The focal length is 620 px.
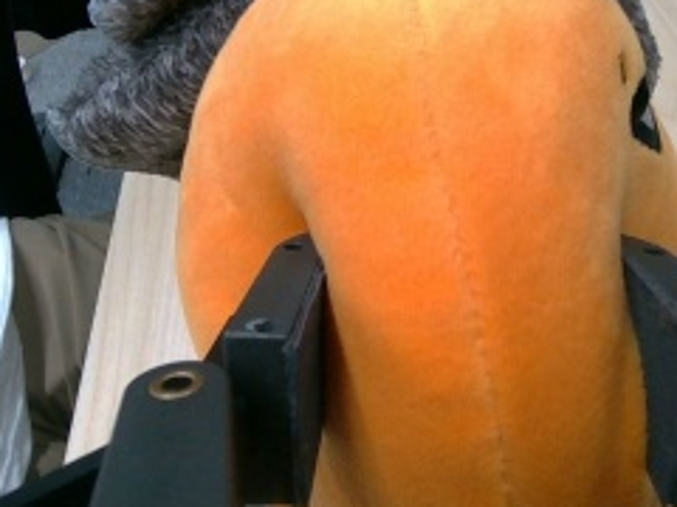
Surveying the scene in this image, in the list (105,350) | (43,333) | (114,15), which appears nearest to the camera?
(114,15)

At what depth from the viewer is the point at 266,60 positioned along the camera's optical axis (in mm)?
90

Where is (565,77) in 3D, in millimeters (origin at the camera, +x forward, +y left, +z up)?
(77, -30, 23)

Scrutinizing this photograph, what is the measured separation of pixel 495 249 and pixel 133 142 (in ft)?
0.37

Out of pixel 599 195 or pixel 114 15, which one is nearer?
pixel 599 195

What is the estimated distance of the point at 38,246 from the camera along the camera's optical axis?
1.180ft

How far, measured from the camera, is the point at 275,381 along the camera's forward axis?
72 millimetres

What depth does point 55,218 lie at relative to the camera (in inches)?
15.69

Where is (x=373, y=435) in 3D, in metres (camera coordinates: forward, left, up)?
(0.083, -0.005, -0.024)

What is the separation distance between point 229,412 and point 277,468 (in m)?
0.01

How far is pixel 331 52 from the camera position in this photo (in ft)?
0.27

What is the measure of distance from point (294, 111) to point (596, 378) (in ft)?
0.18

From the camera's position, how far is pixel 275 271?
0.284 feet

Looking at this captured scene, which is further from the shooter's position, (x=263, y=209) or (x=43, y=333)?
(x=43, y=333)

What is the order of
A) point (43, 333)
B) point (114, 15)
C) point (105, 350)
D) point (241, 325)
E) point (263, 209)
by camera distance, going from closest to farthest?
point (241, 325)
point (263, 209)
point (114, 15)
point (105, 350)
point (43, 333)

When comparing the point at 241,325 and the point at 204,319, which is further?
the point at 204,319

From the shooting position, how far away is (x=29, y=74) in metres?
1.60

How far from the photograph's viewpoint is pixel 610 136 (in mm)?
81

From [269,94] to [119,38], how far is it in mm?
83

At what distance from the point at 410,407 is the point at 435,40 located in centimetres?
4.8

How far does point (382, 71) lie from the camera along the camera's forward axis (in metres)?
0.08

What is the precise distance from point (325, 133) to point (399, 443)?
0.139ft

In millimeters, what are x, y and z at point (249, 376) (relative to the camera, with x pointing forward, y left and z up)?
(72, 10, -14)
